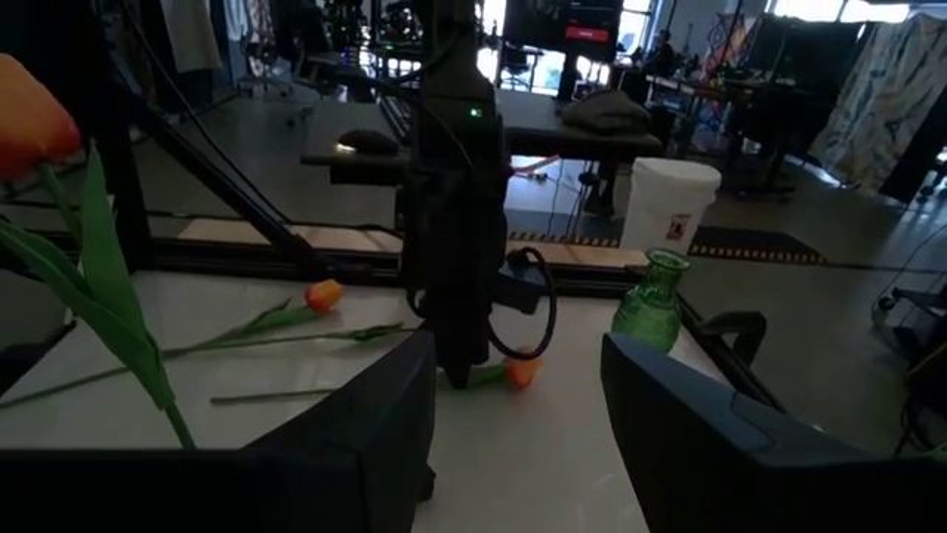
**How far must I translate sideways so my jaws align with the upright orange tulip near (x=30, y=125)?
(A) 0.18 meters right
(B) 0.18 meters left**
B

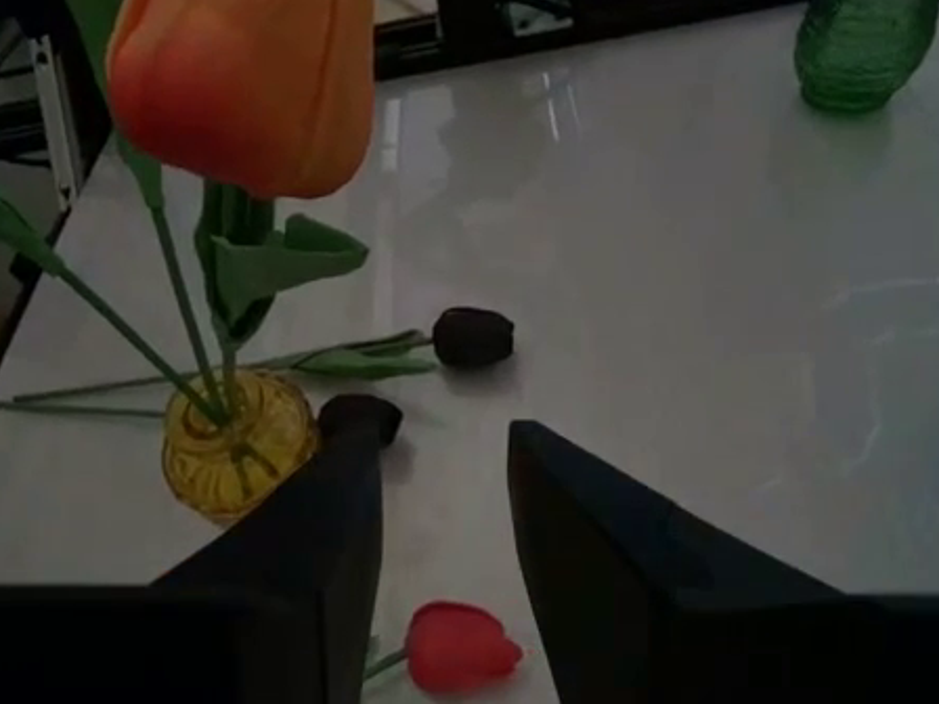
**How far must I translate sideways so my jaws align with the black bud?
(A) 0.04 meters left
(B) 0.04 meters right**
B

